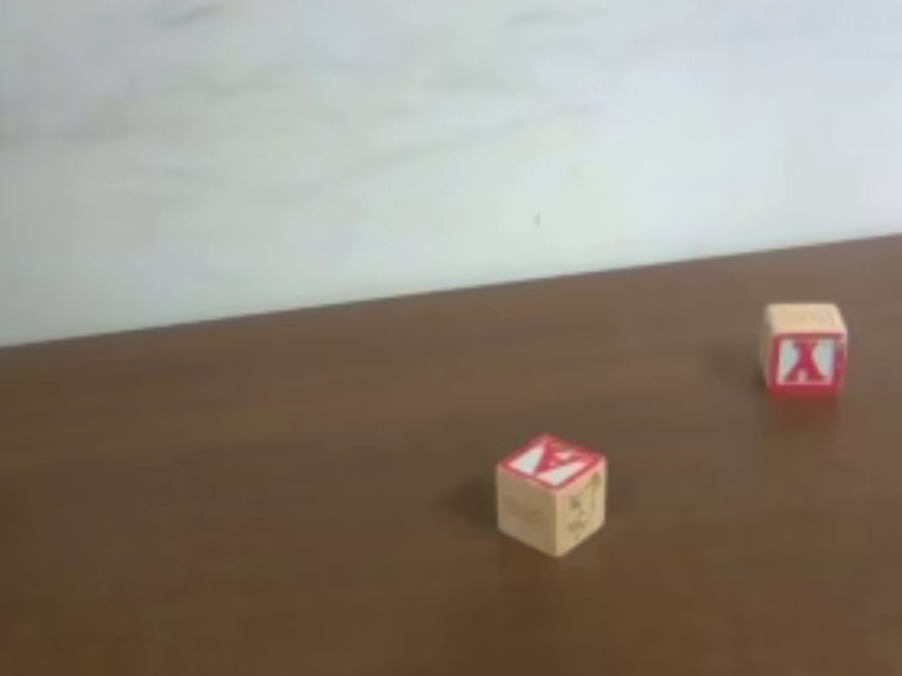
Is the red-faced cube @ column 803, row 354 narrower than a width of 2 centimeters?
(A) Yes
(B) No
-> (B)
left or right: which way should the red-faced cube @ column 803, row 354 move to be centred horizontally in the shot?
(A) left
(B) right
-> (A)
